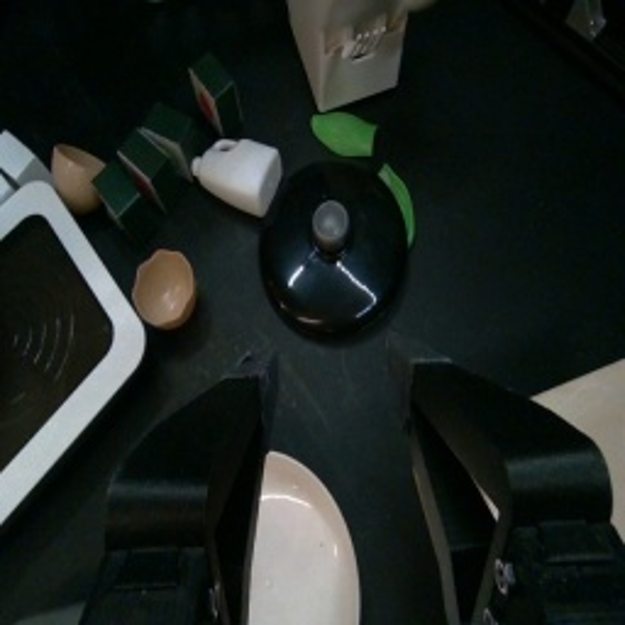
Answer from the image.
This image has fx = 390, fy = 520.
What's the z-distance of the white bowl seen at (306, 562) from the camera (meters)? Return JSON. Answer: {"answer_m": 0.212}
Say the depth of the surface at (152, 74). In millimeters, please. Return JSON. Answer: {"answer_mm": 344}
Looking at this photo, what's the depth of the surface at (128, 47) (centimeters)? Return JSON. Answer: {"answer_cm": 35.6}
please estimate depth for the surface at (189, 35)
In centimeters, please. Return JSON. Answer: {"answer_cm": 35.8}
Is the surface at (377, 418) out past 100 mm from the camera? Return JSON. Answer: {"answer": true}
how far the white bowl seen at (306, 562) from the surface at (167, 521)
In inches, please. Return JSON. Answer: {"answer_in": 6.4}
